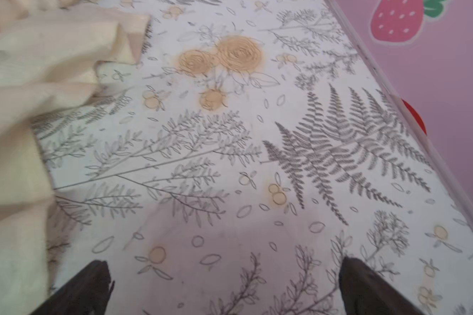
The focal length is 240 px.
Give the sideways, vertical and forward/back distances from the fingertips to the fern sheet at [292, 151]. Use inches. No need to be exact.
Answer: 2 inches right, 0 inches up, 3 inches forward
